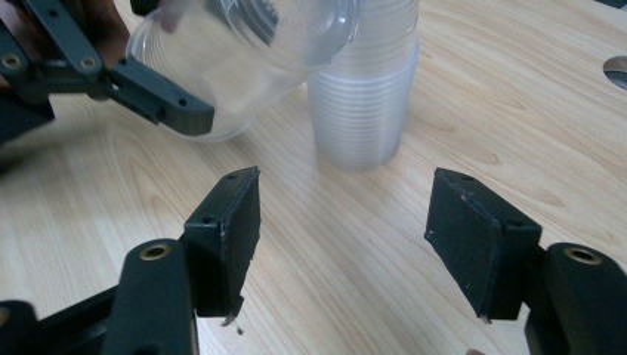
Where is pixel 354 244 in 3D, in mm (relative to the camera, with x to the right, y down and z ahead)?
(28, 47, 222)

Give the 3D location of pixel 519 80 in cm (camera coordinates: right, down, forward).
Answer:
(18.9, -8.8, 29.1)

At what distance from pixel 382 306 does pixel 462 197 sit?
0.451 feet

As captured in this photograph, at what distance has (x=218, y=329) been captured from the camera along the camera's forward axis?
0.201 meters

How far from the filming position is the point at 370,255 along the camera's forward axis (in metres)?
0.217

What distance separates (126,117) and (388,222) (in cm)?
26.0

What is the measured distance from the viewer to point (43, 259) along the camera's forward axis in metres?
0.235

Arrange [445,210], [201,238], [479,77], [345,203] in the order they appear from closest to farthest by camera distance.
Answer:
[201,238] < [445,210] < [345,203] < [479,77]

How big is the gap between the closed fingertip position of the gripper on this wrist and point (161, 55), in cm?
8.8

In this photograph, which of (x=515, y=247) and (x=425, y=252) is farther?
(x=425, y=252)

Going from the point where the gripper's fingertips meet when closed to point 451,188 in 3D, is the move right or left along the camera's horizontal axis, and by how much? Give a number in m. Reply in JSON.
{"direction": "right", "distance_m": 0.030}

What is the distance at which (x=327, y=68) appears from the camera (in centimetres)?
18.2

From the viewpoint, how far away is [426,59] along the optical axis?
0.316m

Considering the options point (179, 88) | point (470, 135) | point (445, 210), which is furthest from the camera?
point (470, 135)

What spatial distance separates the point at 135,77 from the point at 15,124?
0.532ft

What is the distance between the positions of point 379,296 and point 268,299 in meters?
0.071

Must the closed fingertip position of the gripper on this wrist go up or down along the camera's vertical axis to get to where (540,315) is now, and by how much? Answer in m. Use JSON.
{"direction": "down", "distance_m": 0.023}

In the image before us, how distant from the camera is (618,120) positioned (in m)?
0.259

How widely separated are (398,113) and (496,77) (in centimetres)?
14.8

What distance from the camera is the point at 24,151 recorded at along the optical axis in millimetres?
292

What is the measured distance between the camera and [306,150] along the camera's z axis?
268mm

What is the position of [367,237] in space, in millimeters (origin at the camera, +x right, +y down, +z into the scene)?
(38, 42, 224)

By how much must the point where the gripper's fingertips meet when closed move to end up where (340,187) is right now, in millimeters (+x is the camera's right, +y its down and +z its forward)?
(13, 1, 135)

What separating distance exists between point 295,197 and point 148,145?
0.475 ft

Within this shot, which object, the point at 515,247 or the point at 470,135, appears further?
the point at 470,135

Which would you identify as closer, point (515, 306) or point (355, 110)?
point (515, 306)

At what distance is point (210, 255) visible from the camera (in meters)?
0.067
